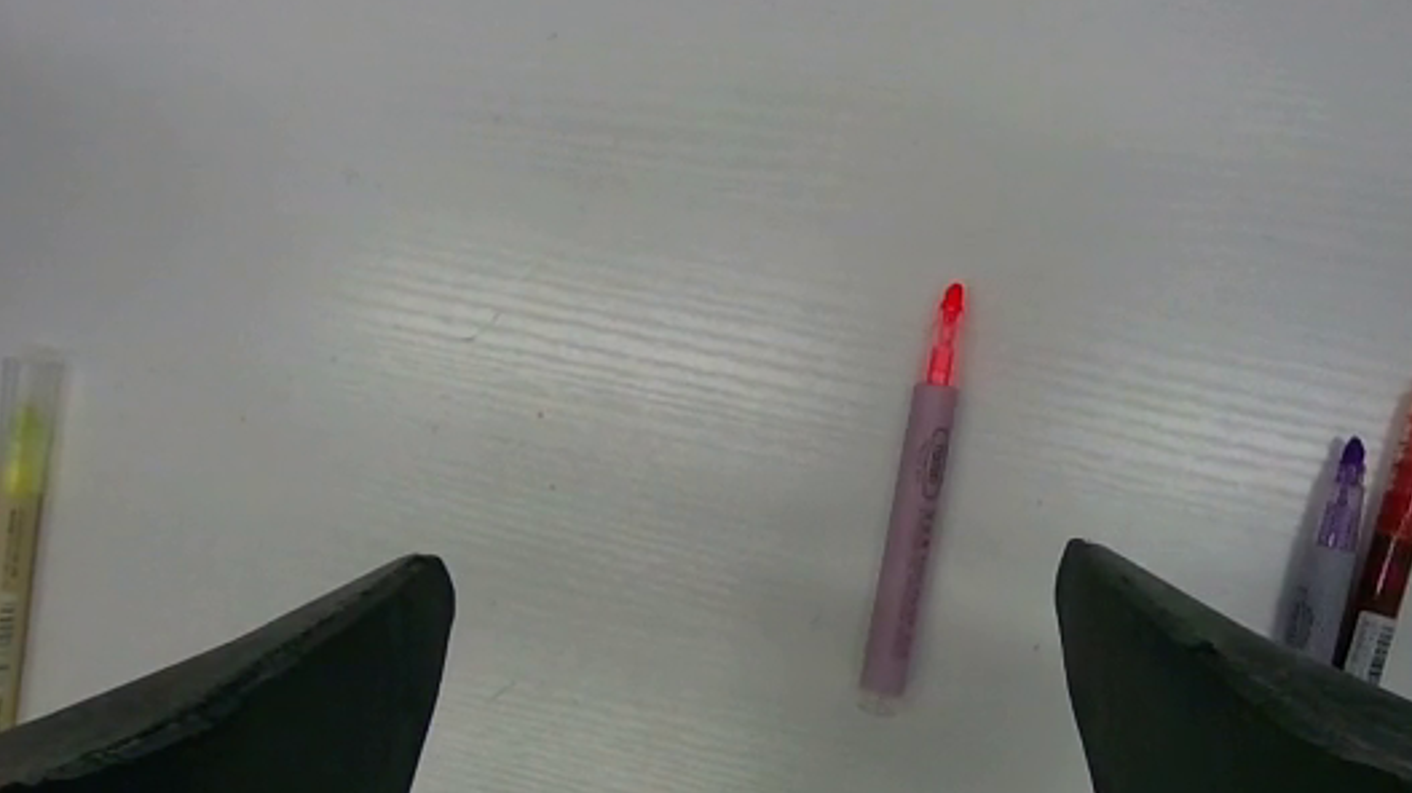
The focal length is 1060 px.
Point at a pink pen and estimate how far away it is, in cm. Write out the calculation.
Location: (904, 574)
Edge pixels: (878, 712), (957, 285)
Span in the image = sqrt((957 - 878)^2 + (712 - 285)^2) = 434 px
Real span: about 10.7 cm
Distance = focal length * real span / span in the image = 1060 * 10.7 / 434 = 26.1 cm
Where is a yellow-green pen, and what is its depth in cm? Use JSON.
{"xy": [36, 373], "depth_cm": 30.2}
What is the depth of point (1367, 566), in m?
0.243
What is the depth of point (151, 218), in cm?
29.7
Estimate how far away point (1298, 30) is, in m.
0.251
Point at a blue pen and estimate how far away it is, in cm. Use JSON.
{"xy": [1327, 574], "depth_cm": 24.0}
